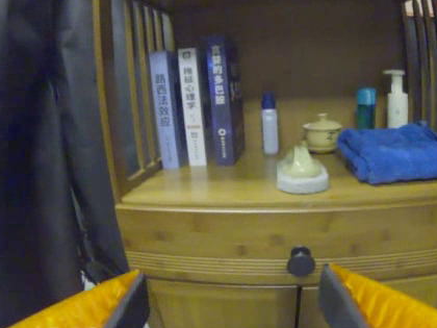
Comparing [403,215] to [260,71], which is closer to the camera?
[403,215]

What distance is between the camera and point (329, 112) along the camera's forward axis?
737 mm

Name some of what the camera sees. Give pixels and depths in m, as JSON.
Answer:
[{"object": "wooden cabinet", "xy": [225, 230], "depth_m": 0.457}, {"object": "slim bottle", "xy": [270, 124], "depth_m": 0.675}, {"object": "small lidded cup", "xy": [322, 132], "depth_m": 0.648}, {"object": "folded blue towel", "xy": [399, 152], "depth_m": 0.454}, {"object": "pump bottle", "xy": [395, 99], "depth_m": 0.621}, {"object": "pale lidded dish", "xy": [302, 173], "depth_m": 0.463}]

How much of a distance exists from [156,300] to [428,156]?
19.82 inches

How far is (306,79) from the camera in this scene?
2.374ft

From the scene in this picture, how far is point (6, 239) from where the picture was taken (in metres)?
0.645

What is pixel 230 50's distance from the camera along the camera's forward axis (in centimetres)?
63.6

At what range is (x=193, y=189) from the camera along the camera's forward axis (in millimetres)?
518

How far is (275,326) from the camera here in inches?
19.68

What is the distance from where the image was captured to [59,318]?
10.1 centimetres

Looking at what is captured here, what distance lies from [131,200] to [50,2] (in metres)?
0.668

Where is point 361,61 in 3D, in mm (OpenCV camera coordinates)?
(320, -260, 685)

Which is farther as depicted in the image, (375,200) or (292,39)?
(292,39)

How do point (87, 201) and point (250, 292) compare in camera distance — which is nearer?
point (250, 292)

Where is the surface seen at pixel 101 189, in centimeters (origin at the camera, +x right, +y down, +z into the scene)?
(-31.0, 8.1, 86.5)

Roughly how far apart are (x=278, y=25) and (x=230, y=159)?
366mm

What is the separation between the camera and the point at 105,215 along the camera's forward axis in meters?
0.891

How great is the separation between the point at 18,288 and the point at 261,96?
776 millimetres
